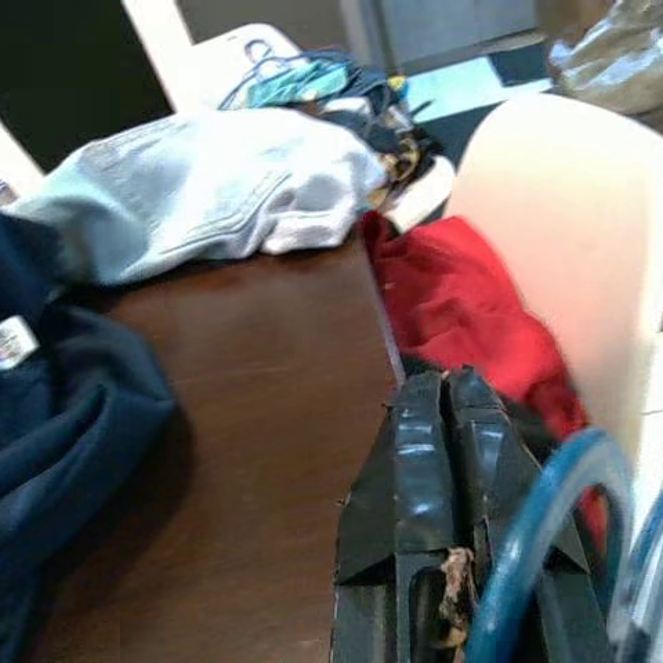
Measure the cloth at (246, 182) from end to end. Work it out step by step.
True span: about 20.5 cm
Edge pixels: (33, 220), (377, 159)
Span in the image = sqrt((377 - 33)^2 + (220 - 159)^2) = 349 px
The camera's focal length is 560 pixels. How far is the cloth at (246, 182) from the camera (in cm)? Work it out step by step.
Distance from the camera = focal length * true span / span in the image = 560 * 20.5 / 349 = 32.9 cm
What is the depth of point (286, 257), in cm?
32.4
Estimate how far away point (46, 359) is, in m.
0.271
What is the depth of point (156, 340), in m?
0.278
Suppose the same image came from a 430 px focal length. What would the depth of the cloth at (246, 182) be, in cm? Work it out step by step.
Distance from the camera = focal length * true span / span in the image = 430 * 20.5 / 349 = 25.3 cm
